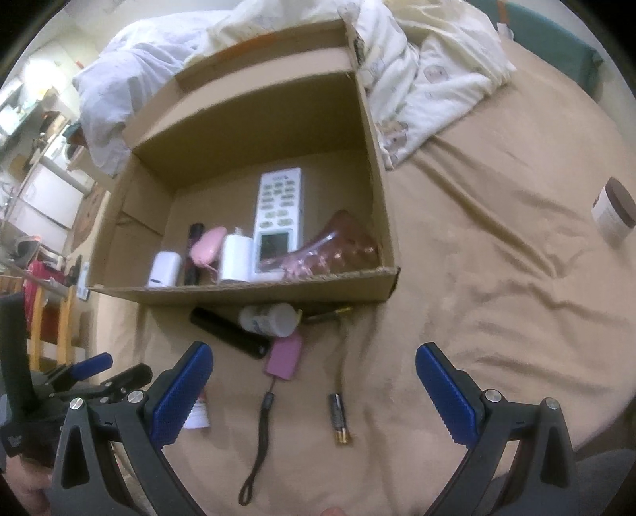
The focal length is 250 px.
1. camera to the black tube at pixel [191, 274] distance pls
24.8 cm.
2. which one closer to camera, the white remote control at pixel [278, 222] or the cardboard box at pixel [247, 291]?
The cardboard box.
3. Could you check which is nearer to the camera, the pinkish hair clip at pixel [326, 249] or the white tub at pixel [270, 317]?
The white tub.
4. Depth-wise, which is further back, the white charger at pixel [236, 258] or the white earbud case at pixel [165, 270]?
The white earbud case.
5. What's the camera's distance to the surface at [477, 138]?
22.1 cm.
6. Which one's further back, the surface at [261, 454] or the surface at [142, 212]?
The surface at [142, 212].
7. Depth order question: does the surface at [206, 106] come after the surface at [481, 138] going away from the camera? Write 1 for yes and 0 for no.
0
